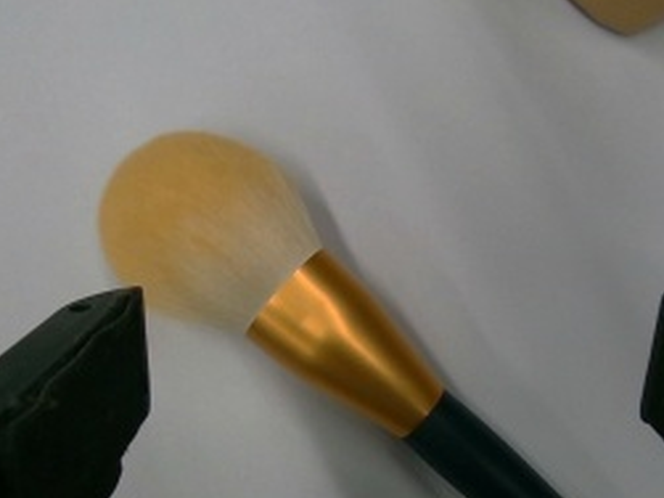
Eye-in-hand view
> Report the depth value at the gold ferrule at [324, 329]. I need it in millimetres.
Roughly 137 millimetres from the viewpoint.
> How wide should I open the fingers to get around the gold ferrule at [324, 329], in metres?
0.024 metres or so.
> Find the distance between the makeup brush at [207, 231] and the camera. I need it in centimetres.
The camera is 12.8 centimetres from the makeup brush at [207, 231].
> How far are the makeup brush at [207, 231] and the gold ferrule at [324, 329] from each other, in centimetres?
Roughly 3.5 centimetres.
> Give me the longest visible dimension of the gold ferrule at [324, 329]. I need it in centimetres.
I'd say 4.6 centimetres.
